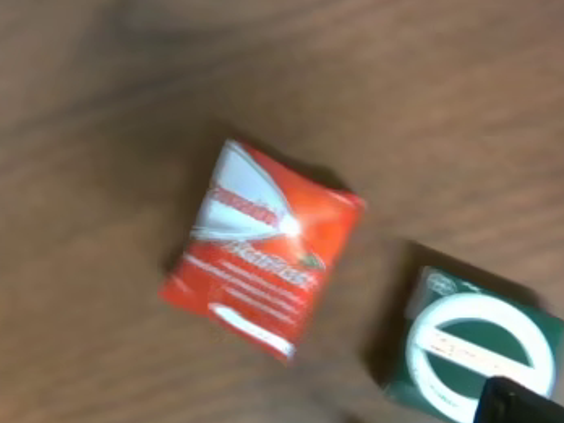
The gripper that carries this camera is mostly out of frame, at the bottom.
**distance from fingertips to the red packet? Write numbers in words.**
sixteen centimetres

